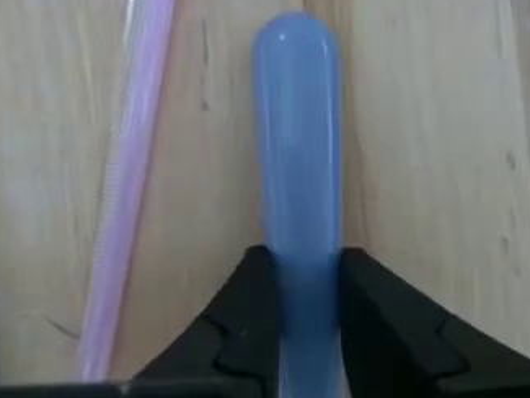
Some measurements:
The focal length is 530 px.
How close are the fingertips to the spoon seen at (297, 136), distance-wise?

3 cm.

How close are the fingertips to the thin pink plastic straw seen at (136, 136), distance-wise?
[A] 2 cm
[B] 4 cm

[B]

